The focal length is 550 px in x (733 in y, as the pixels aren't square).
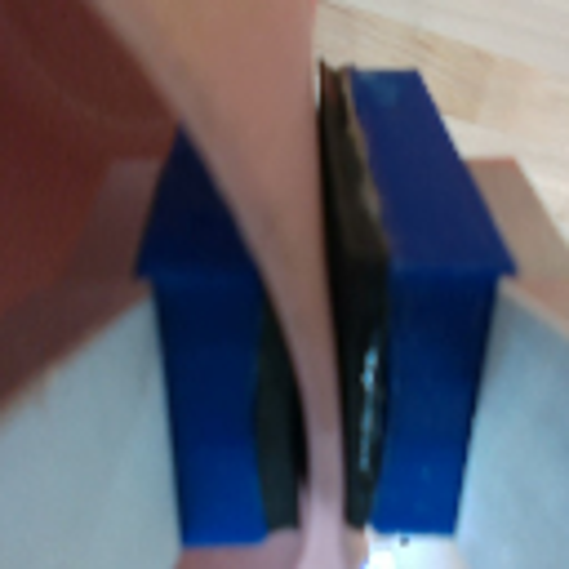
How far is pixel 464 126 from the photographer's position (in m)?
0.361

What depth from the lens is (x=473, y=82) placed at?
34.8 cm

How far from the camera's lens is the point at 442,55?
0.341 m

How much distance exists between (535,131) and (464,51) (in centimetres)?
6.6

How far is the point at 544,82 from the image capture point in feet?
1.140

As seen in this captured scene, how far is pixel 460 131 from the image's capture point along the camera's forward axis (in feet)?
1.182

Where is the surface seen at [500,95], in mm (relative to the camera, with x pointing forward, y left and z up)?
(352, -136, 89)

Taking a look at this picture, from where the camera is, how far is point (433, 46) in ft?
1.112

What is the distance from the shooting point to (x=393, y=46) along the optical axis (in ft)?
1.113

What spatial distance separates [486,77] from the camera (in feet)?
1.137

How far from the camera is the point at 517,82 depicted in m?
0.348

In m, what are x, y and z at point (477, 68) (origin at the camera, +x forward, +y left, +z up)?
(0.345, -0.120, 0.100)

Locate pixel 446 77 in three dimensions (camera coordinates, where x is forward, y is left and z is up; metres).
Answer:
(0.347, -0.101, 0.097)
